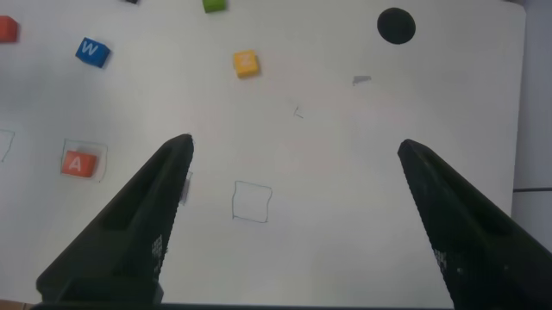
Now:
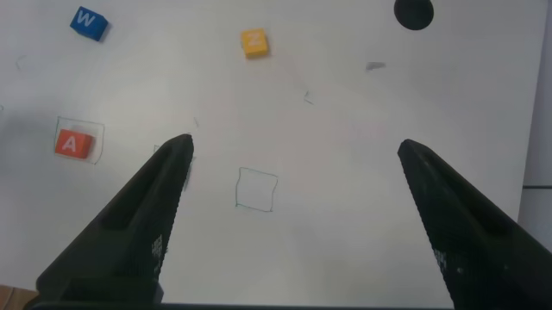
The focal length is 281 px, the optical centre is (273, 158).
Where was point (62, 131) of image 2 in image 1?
[68, 152]
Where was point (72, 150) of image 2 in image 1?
[78, 169]
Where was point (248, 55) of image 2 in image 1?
[240, 75]
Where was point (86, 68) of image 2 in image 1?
[90, 93]
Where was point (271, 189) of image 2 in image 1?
[265, 201]
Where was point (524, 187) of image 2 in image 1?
[515, 190]
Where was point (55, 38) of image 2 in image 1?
[62, 67]
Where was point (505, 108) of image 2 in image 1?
[491, 114]
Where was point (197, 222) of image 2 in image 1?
[196, 235]
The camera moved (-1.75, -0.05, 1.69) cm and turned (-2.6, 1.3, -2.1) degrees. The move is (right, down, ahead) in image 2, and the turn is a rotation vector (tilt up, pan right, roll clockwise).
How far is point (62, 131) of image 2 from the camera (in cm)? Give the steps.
Same point in image 1: (68, 152)
Lens distortion: small
With the camera's turn undone = (68, 152) rotated by (2.6, -1.3, 2.1) degrees = (58, 131)
Shift in x = 58 - 62 = -4 px, too small to triangulate
Estimated depth: about 32.9 cm
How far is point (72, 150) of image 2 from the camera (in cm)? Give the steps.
Same point in image 1: (78, 169)
Lens distortion: small
With the camera's turn undone = (78, 169) rotated by (2.6, -1.3, 2.1) degrees = (68, 149)
Shift in x = 68 - 72 = -4 px, too small to triangulate
Estimated depth: about 32.7 cm
